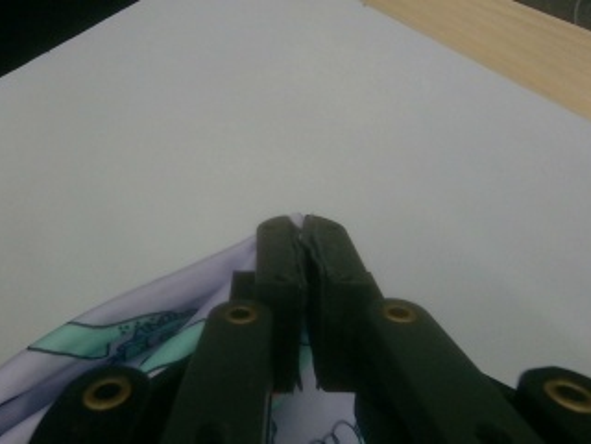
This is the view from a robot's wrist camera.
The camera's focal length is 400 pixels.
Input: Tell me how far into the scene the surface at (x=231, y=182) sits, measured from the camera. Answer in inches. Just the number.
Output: 10.2
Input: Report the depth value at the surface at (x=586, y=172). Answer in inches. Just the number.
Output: 8.6
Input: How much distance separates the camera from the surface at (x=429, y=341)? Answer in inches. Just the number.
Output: 2.6
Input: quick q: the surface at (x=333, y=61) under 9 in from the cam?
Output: No.
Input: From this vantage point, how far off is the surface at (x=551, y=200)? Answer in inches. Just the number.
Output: 8.4
